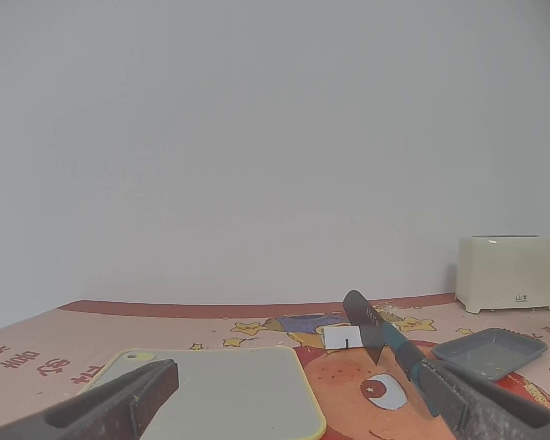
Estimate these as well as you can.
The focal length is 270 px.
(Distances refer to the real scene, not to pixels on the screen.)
The estimated distance from point column 65, row 324 to point column 366, row 37 is 1039 millimeters.
Point column 168, row 253 has a depth from the camera of 628 millimeters.
The picture puts point column 65, row 324 at a depth of 423 millimeters.
